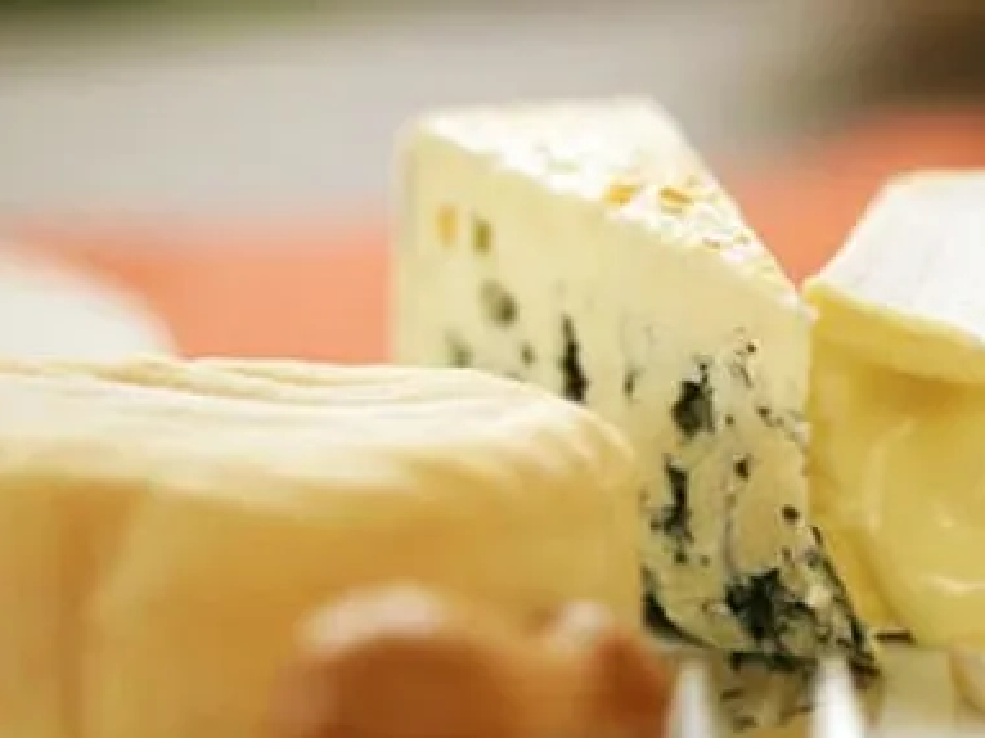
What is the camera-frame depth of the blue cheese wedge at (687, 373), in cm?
49.1
